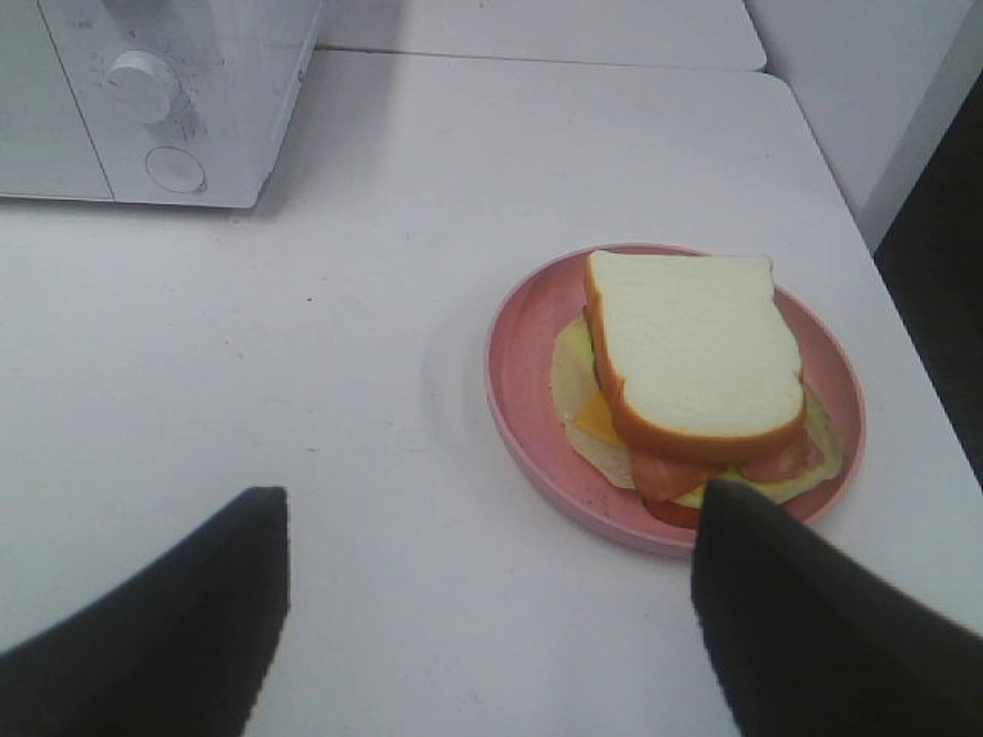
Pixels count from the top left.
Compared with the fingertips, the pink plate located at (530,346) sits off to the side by 1.2 inches right.
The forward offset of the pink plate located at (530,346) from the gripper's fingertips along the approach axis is 12.6 inches.
